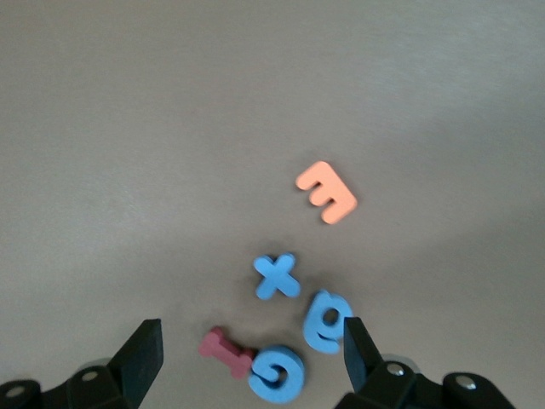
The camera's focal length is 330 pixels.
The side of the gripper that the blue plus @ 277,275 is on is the right.
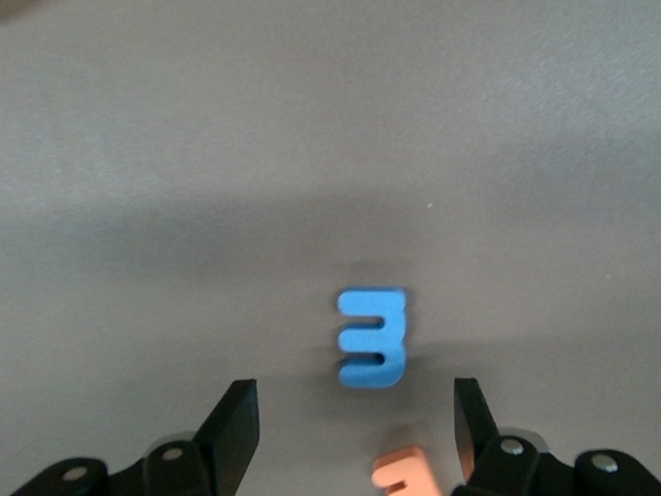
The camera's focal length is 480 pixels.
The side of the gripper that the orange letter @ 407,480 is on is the right.
